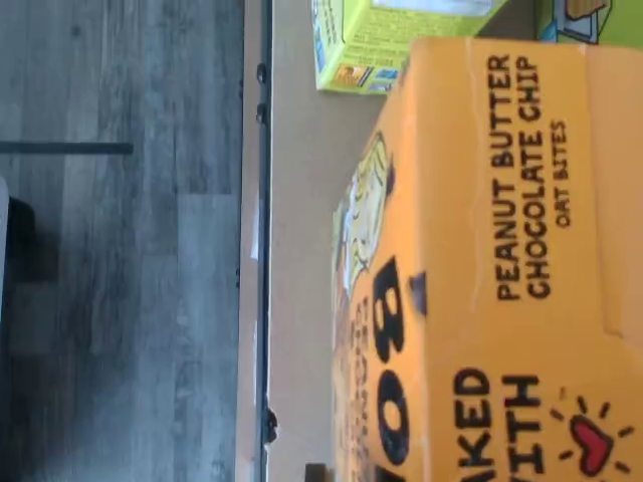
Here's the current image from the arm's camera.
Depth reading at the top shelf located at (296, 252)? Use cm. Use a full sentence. The image puts the top shelf located at (296, 252) at a depth of 25.8 centimeters.
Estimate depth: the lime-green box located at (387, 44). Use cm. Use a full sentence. In camera coordinates, the lime-green box located at (387, 44) has a depth of 22.9 centimeters.
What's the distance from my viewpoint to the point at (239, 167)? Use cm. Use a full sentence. From the lens, the point at (239, 167) is about 100.7 centimeters away.
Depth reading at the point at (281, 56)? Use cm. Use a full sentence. Measured from the camera, the point at (281, 56) is 27.2 centimeters away.
